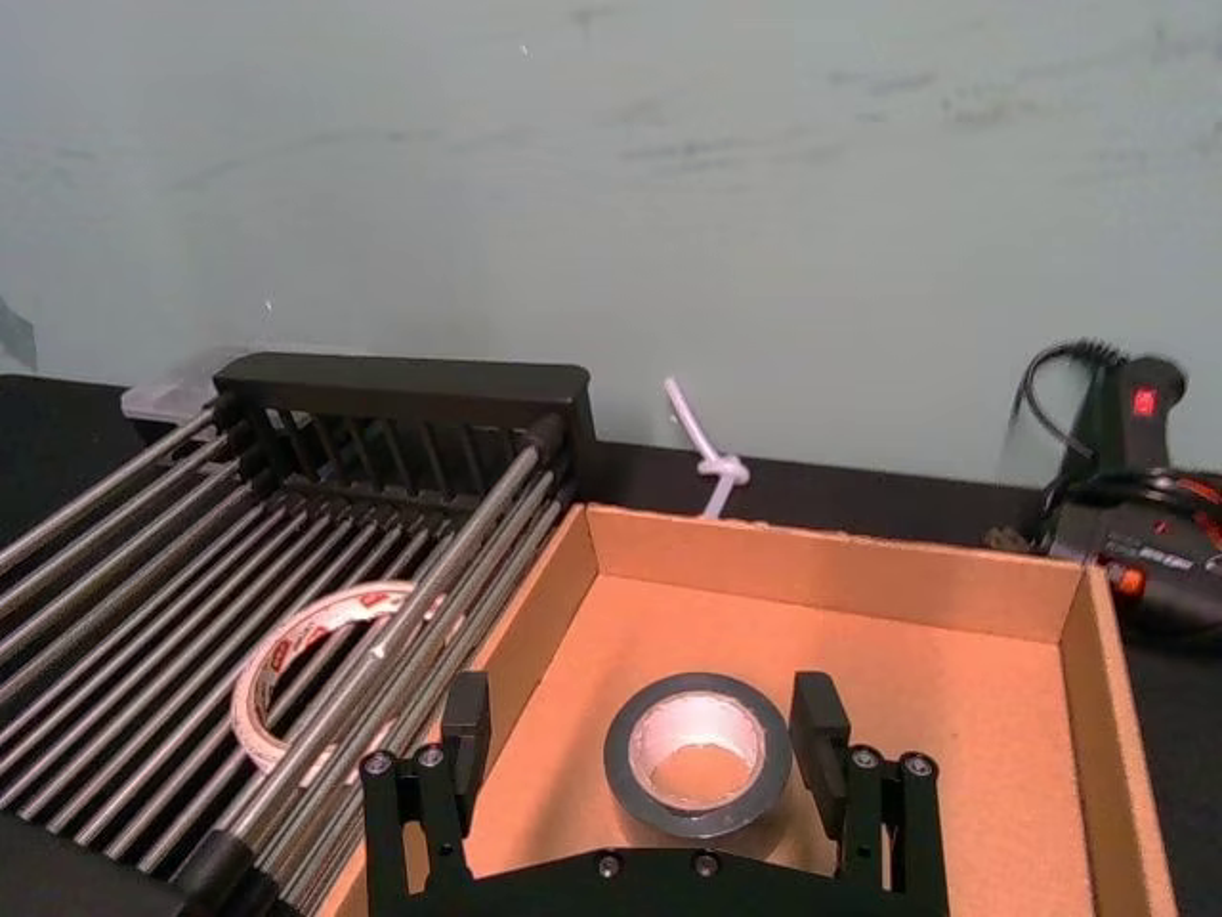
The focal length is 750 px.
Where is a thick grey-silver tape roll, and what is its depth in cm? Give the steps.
Position in the image: (697, 711)
Edges: (608, 736), (787, 776)
Size in the image = √((787 − 608)² + (776 − 736)²) = 183 px
Actual size ≈ 5.8 cm
Depth = focal length × actual size / size in the image = 750 × 5.8 / 183 = 23.8 cm
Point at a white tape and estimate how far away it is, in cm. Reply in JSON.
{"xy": [371, 600], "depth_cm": 32.5}
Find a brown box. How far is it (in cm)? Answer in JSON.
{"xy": [978, 660], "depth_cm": 27.8}
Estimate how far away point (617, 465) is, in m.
0.425
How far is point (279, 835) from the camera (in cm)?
19.2
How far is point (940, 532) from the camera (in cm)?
33.8
